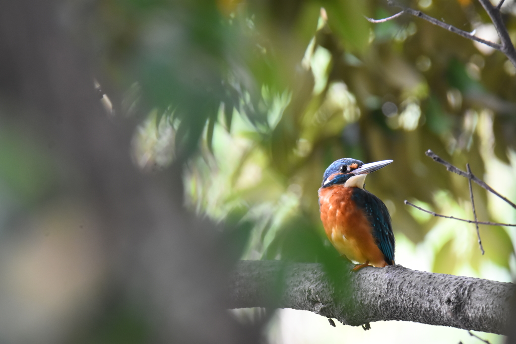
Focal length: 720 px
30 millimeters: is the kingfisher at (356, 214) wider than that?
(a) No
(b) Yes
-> b
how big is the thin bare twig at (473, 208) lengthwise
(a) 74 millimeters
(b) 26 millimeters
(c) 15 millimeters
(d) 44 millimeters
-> a
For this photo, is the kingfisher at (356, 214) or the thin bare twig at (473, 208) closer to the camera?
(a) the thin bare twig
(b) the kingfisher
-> a
